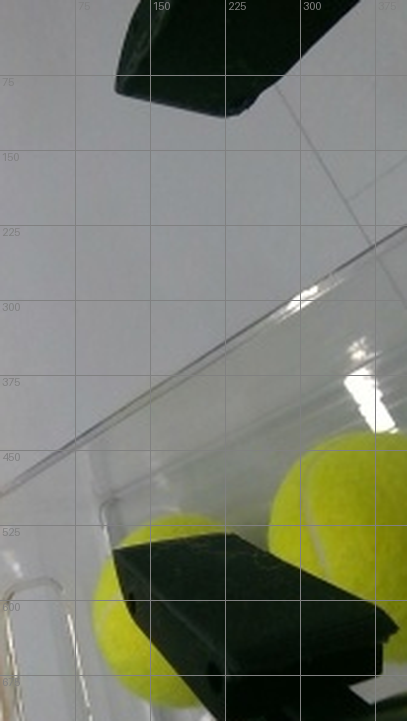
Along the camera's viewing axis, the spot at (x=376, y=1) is twenty-three centimetres out.
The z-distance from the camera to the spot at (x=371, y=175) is twenty-two centimetres.
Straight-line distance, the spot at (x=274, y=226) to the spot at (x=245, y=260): two centimetres.
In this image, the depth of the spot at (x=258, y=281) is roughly twenty-four centimetres.
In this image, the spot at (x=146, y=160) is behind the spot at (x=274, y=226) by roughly six centimetres.
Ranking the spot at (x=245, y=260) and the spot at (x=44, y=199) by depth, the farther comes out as the spot at (x=44, y=199).
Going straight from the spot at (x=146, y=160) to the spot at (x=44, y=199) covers nine centimetres.
